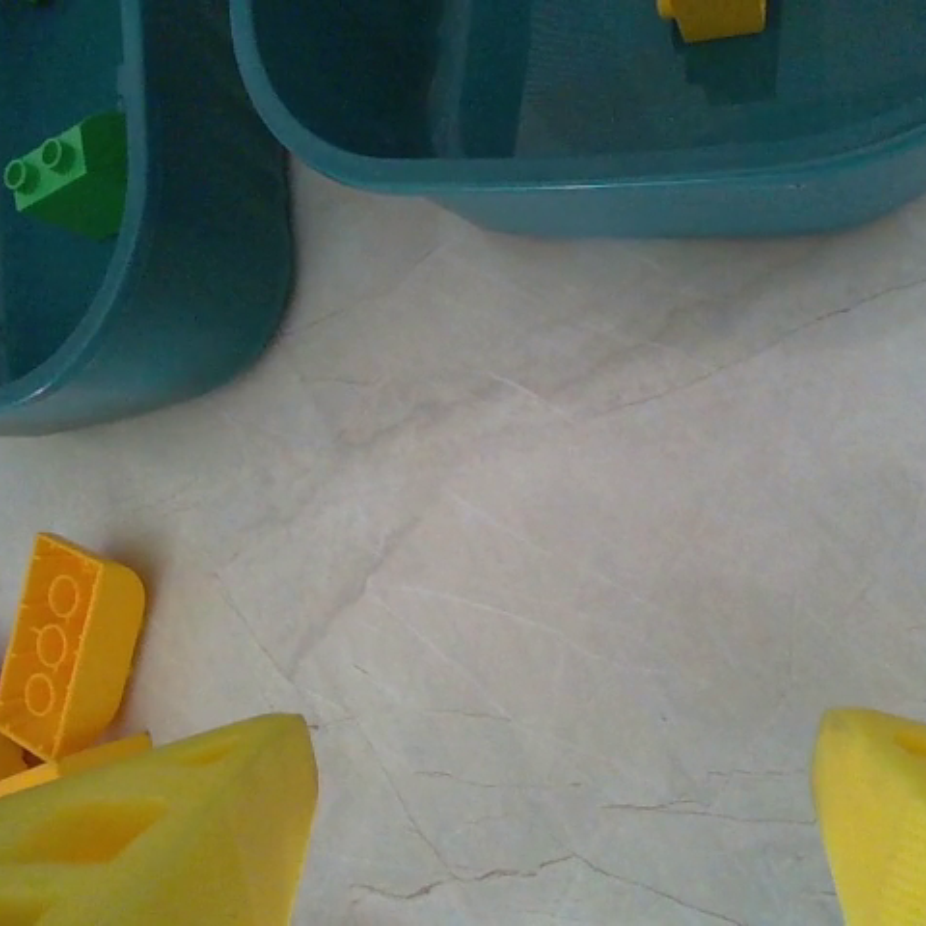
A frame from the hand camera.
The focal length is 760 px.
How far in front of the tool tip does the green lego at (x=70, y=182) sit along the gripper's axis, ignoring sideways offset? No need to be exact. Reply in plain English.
The axial distance from the jaws to the green lego at (x=70, y=182) is 173 mm.

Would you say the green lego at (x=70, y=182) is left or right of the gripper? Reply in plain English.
The green lego at (x=70, y=182) lies to the gripper's left.

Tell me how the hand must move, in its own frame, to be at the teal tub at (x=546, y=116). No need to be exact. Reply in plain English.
The arm brings its fingertips to the teal tub at (x=546, y=116) by translating the gripper 3 mm to the left, 67 mm up and 152 mm forward.

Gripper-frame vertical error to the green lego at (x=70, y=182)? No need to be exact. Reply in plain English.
The up/down move of the end effector in its own frame that lines it up with the green lego at (x=70, y=182) is 49 mm up.

